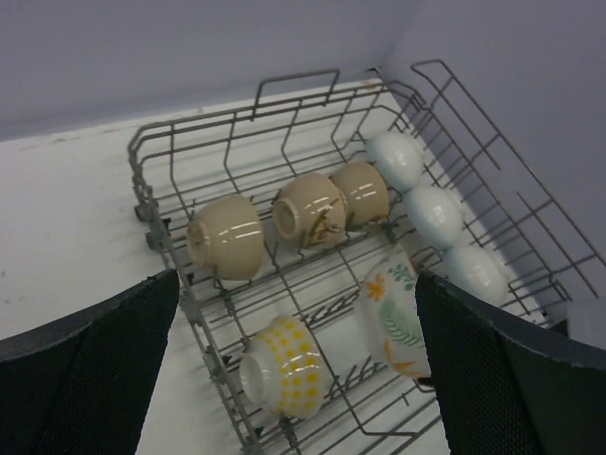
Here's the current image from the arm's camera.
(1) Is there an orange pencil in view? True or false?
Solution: False
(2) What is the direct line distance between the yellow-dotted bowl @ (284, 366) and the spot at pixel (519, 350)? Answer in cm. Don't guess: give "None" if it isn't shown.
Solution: 36.5 centimetres
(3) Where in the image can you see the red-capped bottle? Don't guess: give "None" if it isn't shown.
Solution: None
